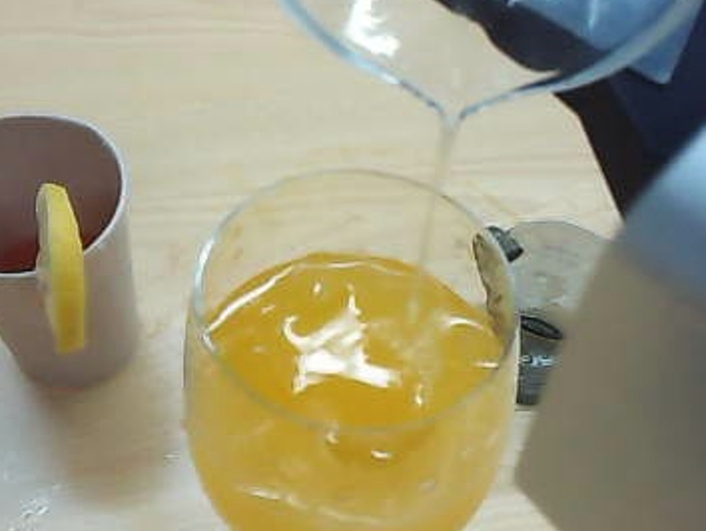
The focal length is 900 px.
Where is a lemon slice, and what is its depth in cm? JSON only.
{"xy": [62, 260], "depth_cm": 27.1}
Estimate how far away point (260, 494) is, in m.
0.19
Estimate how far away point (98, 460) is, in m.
0.37
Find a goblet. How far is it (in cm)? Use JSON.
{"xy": [348, 394], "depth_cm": 18.7}
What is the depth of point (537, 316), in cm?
37.8
